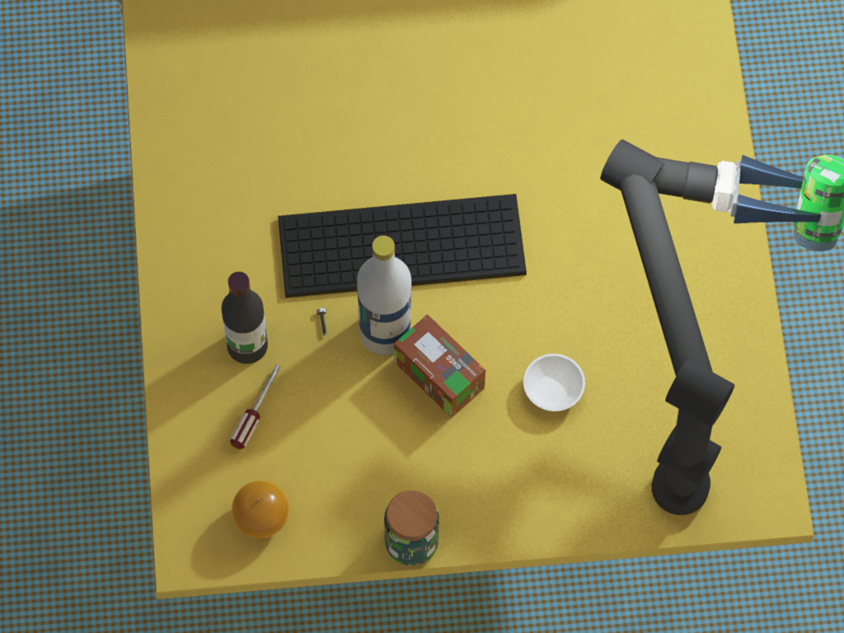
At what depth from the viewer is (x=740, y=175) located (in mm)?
3752

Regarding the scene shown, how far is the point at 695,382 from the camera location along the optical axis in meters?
3.521

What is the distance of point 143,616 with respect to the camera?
15.206ft

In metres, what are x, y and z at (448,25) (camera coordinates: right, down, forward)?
(0.041, -0.449, 4.255)

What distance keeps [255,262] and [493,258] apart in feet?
1.155

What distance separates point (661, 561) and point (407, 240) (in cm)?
89.7

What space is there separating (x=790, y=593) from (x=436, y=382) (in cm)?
100.5

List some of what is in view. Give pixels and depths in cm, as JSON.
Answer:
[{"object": "jar", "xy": [411, 527], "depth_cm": 380.8}, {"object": "bottle", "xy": [383, 298], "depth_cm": 386.0}]

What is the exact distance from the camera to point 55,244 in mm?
4904

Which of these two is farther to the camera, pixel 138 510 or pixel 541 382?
pixel 138 510

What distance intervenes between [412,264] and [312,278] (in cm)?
14.9

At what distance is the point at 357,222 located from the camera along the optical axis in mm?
4104

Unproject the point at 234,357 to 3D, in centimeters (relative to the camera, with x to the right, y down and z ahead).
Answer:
(-27.3, 5.9, 402.3)

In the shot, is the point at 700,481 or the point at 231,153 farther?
the point at 231,153

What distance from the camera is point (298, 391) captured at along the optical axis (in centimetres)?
401.5

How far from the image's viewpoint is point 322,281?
13.338 feet

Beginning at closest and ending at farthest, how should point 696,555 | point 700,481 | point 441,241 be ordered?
point 700,481, point 441,241, point 696,555

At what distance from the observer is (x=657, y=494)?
3922 millimetres
